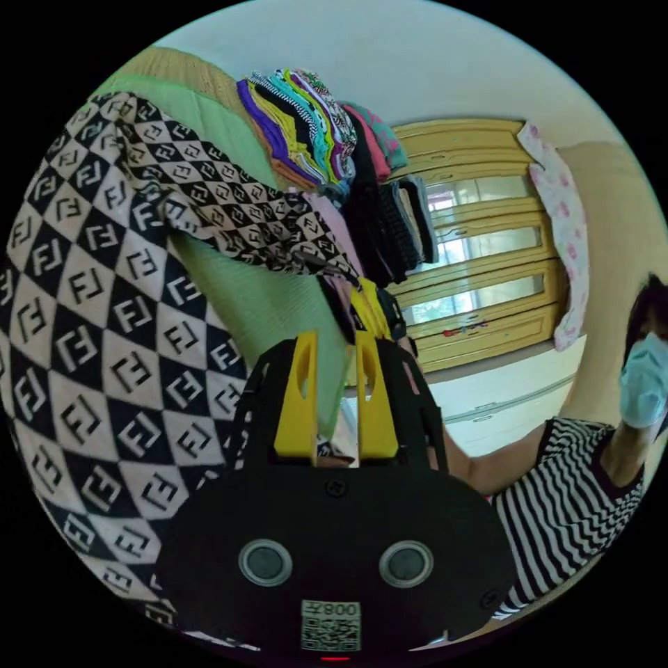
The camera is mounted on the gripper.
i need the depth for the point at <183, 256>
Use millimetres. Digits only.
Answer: 157
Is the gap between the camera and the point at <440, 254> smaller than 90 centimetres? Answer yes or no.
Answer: no
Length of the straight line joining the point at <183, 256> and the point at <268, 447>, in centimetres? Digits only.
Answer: 21.2
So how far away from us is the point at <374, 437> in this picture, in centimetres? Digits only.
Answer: 6.6
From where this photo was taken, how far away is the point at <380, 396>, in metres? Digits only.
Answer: 0.081
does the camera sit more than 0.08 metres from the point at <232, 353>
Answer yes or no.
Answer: yes
